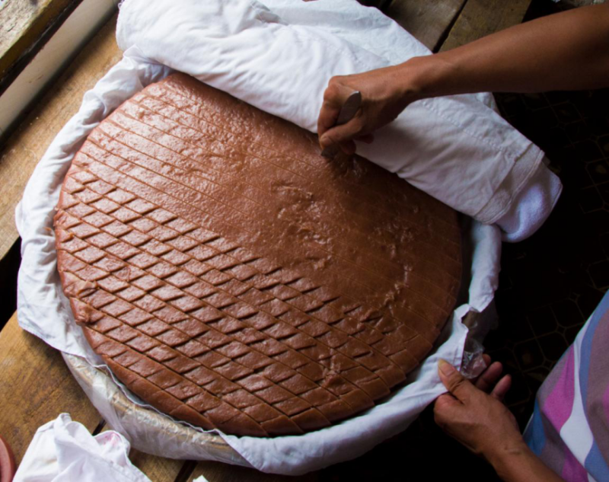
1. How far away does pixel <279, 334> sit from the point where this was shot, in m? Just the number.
0.980
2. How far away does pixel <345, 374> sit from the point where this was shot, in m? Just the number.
0.973
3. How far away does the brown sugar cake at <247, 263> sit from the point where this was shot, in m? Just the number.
1.015
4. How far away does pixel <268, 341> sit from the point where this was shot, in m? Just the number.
0.977
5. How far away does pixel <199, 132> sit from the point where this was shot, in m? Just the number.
1.090
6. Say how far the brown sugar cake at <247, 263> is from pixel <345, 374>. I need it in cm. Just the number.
19.0
